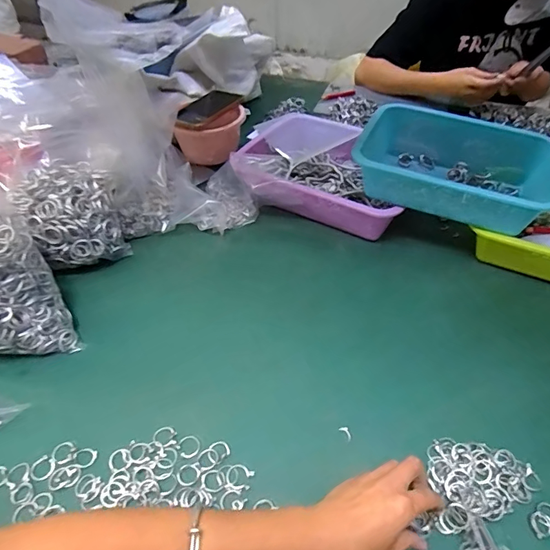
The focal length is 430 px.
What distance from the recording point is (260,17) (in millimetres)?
1928

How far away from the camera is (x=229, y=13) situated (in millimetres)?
941

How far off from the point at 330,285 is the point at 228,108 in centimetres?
43.3

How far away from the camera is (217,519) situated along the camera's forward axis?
0.324 m

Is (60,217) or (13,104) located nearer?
(60,217)

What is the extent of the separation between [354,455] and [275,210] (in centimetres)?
43.9

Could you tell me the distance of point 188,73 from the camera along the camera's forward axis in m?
0.919

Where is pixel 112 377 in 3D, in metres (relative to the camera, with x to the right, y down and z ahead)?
(-0.198, 0.125, 0.520)

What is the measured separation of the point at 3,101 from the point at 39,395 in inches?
24.36

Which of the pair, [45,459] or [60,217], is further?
[60,217]

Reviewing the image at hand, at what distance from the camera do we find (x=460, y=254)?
65.0cm

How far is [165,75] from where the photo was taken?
0.855 m

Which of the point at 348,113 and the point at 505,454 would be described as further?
the point at 348,113

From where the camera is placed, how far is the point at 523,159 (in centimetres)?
62.2

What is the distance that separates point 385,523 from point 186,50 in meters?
0.872

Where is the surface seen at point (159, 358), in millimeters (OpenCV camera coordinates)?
(-146, 105, 537)

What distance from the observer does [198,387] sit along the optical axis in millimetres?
509

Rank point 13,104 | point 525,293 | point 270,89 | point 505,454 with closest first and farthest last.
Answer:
point 505,454, point 525,293, point 13,104, point 270,89

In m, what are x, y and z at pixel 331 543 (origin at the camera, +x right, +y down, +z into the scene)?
(0.043, 0.202, 0.317)

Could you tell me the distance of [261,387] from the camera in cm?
50.6

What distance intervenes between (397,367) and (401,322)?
0.068m

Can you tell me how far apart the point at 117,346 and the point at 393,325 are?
0.360m

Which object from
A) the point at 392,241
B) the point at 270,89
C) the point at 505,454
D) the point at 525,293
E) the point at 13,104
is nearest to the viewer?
the point at 505,454
